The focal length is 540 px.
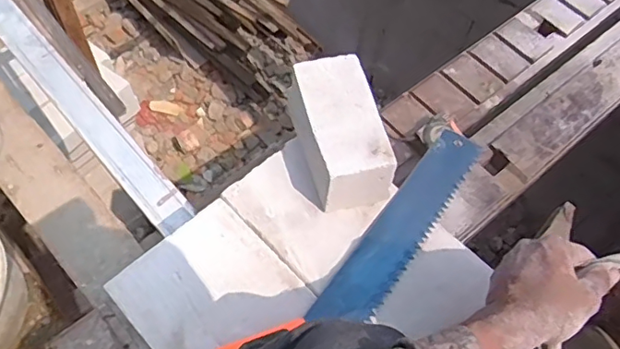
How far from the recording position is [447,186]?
2.645 feet

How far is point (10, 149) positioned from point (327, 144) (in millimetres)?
597

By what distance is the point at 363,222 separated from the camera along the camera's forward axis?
76.1cm

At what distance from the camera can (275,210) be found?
77.2 cm

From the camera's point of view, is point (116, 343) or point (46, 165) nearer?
point (116, 343)

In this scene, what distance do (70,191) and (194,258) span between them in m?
0.34

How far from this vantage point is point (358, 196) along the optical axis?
0.79 meters

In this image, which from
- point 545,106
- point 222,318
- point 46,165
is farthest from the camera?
point 545,106

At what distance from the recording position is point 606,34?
122.3cm

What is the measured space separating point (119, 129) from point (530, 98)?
32.45 inches

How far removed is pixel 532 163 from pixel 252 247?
55.6 centimetres

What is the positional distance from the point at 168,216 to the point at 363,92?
44.5 cm

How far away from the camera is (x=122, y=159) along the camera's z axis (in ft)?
3.38

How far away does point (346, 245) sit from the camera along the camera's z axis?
747mm

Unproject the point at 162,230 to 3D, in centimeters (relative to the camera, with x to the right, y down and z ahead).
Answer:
(-26.8, 10.2, 98.1)

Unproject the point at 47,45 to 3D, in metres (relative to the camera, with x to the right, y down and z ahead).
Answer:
(-0.569, -0.279, 1.170)

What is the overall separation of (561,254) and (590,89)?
0.78 metres

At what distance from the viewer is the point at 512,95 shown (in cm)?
108.7

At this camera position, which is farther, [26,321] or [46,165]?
[46,165]

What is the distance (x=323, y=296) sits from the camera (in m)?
0.70

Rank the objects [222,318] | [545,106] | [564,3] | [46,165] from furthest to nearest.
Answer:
[564,3] → [545,106] → [46,165] → [222,318]

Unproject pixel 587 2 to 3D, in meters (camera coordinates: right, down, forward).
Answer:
(0.650, -0.403, 1.264)

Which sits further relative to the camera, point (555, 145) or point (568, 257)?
point (555, 145)
